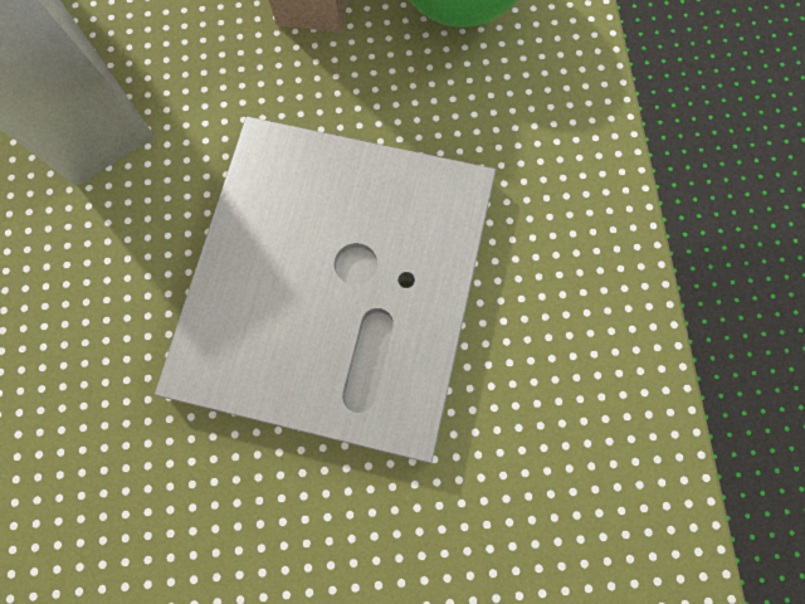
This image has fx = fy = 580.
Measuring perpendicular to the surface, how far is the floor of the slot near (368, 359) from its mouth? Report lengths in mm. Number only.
9
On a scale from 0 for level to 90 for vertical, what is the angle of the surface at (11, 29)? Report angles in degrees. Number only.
90
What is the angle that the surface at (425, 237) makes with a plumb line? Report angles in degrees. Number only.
90
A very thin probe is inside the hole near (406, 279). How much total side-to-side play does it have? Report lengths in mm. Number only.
7
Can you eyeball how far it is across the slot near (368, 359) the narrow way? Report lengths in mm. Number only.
13
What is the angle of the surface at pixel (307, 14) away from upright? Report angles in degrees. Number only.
0
